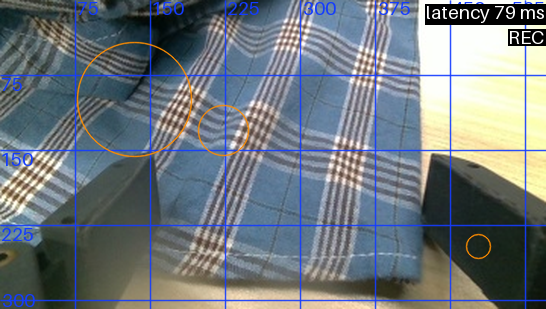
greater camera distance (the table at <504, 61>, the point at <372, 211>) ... table at <504, 61>
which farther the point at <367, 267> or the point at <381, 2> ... point at <381, 2>
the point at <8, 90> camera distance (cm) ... 13.5
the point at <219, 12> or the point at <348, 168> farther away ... point at <219, 12>
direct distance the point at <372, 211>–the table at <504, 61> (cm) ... 9.0
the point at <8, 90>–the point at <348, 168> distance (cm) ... 14.4
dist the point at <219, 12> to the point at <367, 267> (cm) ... 12.5
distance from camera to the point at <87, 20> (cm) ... 13.4
